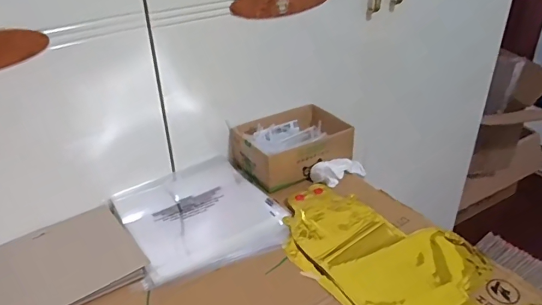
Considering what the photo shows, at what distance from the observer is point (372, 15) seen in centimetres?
84.5

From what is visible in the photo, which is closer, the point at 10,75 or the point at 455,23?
the point at 10,75

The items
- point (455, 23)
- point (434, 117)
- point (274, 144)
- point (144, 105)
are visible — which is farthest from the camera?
point (434, 117)

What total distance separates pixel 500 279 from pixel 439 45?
31.61 inches

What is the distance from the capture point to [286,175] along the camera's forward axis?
723 mm

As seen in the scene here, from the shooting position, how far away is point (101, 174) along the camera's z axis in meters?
0.704

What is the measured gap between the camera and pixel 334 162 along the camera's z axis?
0.746 meters

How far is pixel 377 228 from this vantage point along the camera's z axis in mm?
620

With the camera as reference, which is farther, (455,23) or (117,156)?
(455,23)

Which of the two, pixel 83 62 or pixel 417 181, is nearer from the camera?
pixel 83 62

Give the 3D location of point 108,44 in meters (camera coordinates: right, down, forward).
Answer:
(-0.231, -0.153, 0.618)

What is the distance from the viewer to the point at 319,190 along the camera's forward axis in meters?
0.710

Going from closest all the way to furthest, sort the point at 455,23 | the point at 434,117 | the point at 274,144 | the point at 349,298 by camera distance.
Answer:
1. the point at 349,298
2. the point at 274,144
3. the point at 455,23
4. the point at 434,117

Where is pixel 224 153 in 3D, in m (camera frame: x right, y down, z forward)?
(-0.084, 0.001, 0.777)

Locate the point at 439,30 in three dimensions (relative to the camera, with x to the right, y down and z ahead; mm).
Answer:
(453, -326, 1165)

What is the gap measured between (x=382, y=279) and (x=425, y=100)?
2.865 feet

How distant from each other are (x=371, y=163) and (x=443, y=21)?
0.472 metres

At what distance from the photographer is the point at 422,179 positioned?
1376 mm

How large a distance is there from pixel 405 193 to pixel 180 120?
92.0 centimetres

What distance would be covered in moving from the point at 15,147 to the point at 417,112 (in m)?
1.077

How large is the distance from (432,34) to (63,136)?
0.962 m

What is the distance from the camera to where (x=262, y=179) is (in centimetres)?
72.6

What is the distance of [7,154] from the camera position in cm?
62.6
